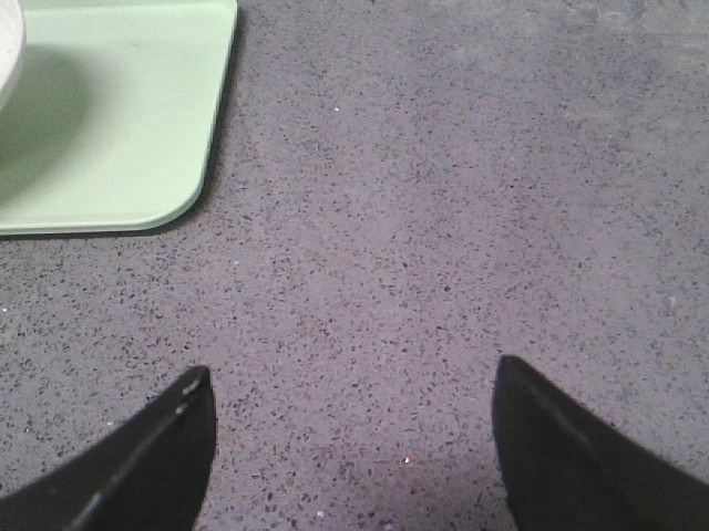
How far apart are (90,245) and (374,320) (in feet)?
0.563

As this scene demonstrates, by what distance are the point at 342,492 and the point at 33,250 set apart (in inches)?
8.78

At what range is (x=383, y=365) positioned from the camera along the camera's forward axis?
26.2 cm

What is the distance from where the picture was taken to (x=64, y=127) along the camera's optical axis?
37.9 centimetres

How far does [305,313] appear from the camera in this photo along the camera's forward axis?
28.2 centimetres

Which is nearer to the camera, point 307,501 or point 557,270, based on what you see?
point 307,501

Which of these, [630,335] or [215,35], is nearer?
[630,335]

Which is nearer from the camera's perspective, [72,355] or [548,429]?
[548,429]

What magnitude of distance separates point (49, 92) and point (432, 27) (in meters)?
0.298

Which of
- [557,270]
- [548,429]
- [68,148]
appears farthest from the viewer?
[68,148]

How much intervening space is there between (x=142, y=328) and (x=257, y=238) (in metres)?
0.078

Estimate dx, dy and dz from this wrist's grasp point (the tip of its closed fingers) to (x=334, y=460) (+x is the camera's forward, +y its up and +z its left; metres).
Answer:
(0.120, -0.058, 0.010)

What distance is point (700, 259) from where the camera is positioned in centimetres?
29.2

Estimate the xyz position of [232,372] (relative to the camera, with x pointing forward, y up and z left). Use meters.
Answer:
(0.263, -0.058, 0.057)

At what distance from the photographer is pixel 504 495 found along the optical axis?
22.5 centimetres

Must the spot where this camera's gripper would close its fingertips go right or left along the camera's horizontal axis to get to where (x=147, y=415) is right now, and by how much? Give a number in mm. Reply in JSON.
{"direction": "left", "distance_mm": 37}

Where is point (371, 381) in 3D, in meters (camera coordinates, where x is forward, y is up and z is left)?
(0.258, -0.061, -0.010)

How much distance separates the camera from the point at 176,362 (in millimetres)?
268

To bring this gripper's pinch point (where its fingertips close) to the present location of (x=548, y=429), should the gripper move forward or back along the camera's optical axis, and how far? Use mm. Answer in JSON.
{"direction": "back", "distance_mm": 30}

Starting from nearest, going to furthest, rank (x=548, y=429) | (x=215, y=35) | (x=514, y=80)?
(x=548, y=429), (x=514, y=80), (x=215, y=35)

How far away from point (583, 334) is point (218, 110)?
0.912 ft

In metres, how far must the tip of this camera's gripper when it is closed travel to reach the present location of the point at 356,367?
0.147

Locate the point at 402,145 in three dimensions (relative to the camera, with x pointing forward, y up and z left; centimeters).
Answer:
(35.8, 7.0, -3.4)

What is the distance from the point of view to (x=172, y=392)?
99mm

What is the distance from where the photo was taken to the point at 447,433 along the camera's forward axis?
0.241 m

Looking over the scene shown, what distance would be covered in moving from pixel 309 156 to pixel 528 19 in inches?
9.10

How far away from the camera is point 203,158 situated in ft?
1.130
